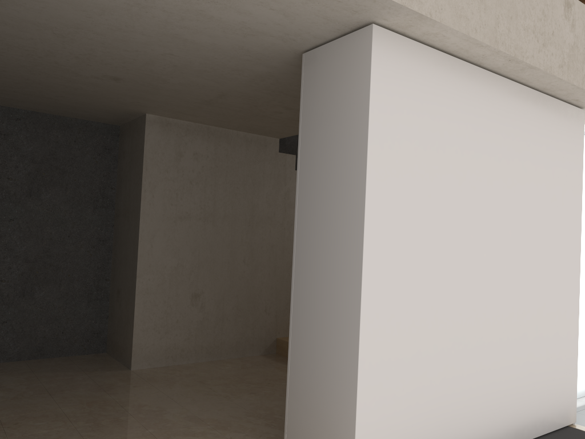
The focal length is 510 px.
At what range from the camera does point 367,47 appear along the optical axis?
2660 mm

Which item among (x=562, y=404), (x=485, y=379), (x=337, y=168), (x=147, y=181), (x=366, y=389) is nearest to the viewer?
(x=366, y=389)

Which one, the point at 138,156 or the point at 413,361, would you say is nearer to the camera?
the point at 413,361

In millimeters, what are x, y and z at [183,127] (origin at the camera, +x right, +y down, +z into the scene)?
(-1119, -943, 5208)

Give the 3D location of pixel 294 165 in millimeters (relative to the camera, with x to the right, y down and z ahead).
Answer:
(24, -645, 6056)

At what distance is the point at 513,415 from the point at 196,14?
3221 millimetres

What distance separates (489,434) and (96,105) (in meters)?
4.22

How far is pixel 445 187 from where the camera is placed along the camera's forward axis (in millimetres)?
2997

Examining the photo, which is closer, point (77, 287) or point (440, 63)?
point (440, 63)

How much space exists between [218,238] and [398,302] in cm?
304

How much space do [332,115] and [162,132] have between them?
2.71 meters

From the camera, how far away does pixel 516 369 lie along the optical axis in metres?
3.45

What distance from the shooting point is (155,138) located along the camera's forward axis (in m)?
5.03

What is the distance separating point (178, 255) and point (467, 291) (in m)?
3.04

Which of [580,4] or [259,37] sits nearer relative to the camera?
[259,37]

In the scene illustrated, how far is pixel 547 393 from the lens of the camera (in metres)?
3.71

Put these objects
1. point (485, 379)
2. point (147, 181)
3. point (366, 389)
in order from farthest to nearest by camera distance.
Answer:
point (147, 181) → point (485, 379) → point (366, 389)

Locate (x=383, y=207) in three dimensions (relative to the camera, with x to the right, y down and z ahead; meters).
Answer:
(0.48, -0.06, 2.68)

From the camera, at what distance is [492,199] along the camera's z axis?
329cm

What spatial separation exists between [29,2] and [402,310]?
2542 mm

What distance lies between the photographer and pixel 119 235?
5.41 meters

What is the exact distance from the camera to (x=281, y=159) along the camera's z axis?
19.5 feet

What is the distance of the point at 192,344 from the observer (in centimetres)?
526
